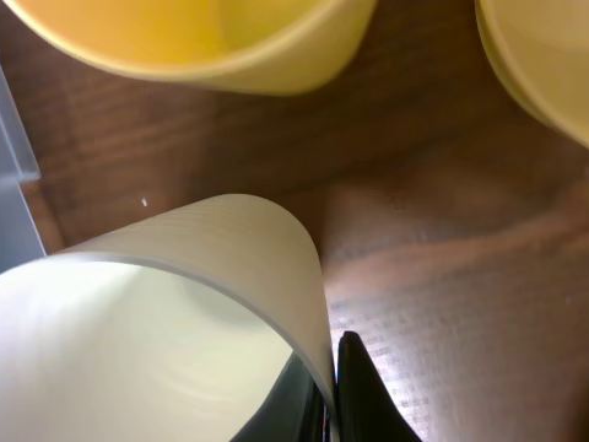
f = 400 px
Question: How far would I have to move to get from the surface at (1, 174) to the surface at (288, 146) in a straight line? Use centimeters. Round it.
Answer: 11 cm

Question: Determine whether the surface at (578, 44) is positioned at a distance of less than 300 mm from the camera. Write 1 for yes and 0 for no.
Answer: 1

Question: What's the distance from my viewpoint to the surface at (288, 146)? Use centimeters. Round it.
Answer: 15 cm

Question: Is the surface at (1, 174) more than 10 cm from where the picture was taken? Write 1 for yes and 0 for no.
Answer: 1

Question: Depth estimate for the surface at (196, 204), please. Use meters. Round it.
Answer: 0.14 m

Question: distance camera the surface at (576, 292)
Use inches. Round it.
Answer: 5 in

